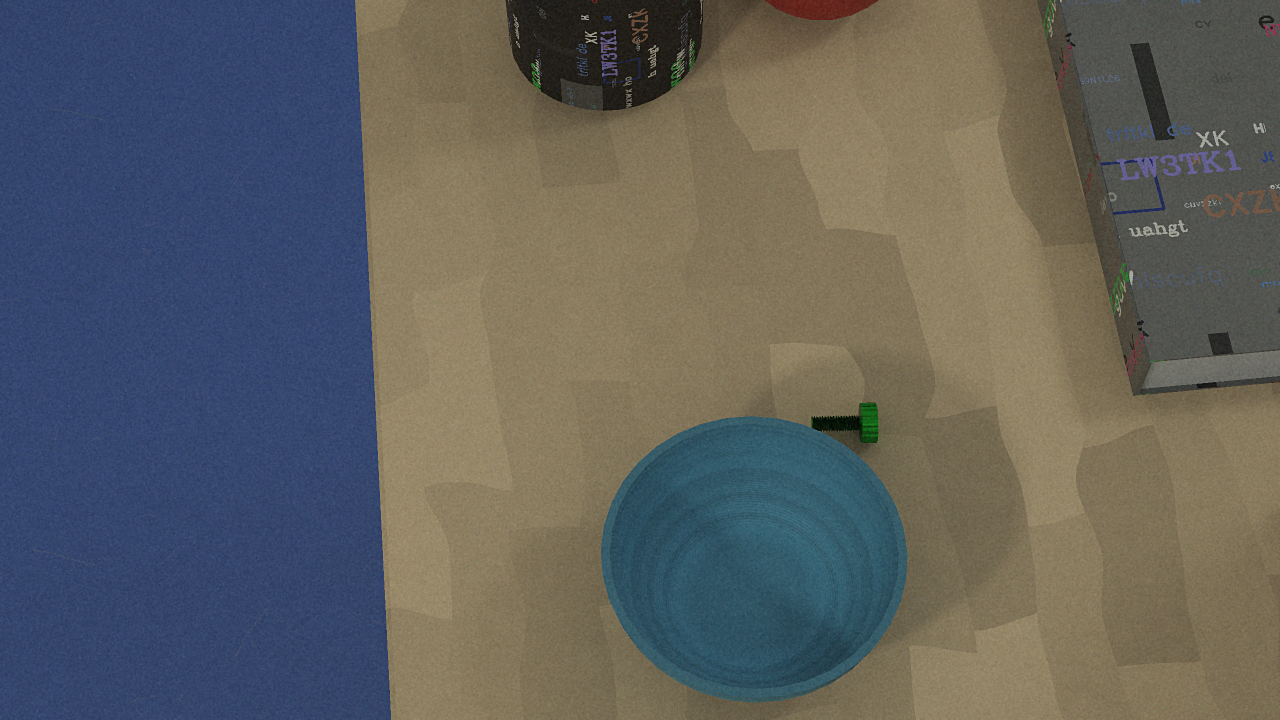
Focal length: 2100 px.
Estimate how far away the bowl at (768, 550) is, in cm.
70.7
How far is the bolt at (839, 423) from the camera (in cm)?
73.2
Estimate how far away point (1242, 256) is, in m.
0.759
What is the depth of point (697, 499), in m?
0.727
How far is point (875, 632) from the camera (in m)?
0.673
